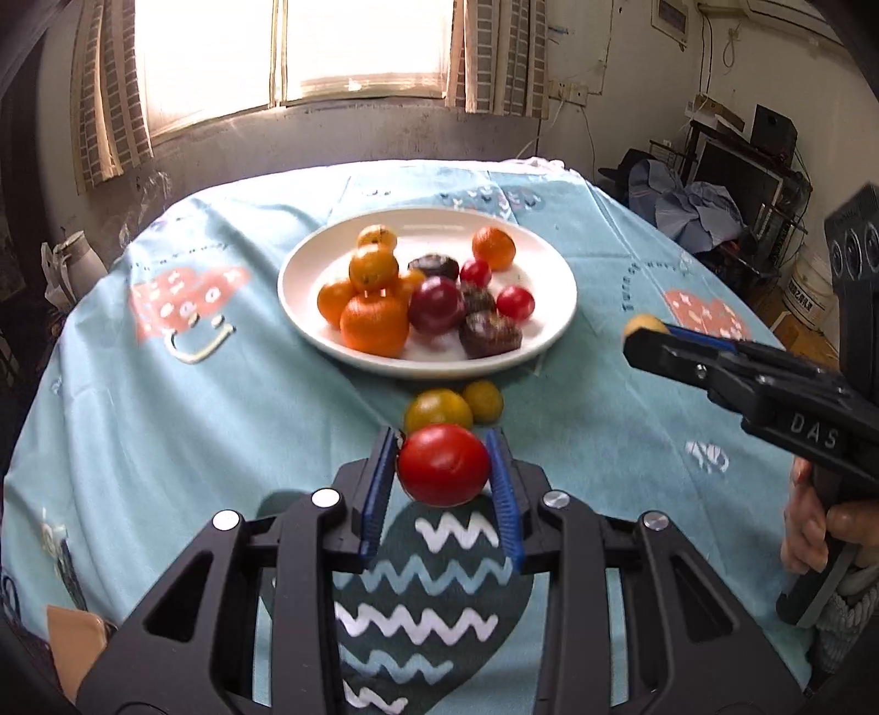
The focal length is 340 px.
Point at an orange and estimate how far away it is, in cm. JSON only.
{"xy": [373, 324], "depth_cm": 21.1}
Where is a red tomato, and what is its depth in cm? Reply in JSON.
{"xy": [444, 465], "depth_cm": 10.2}
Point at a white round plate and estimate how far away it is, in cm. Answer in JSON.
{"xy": [318, 262], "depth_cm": 30.3}
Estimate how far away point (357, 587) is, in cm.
13.3
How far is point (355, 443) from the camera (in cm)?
19.4
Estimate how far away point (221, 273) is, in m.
0.296
